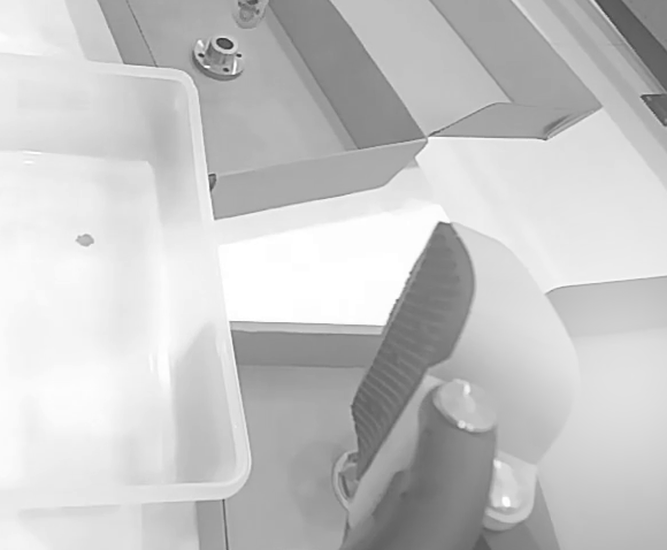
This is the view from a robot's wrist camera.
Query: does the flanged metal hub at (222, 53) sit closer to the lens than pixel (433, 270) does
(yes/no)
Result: No
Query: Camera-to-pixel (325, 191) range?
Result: 50.5 cm
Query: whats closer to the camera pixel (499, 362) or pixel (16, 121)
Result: Pixel (499, 362)
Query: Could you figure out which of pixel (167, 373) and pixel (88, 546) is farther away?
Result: Pixel (167, 373)
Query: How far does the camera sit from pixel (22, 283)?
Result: 35.5 cm
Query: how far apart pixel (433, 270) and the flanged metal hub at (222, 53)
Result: 48.5 cm
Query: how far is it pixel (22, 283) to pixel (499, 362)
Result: 35.8 cm
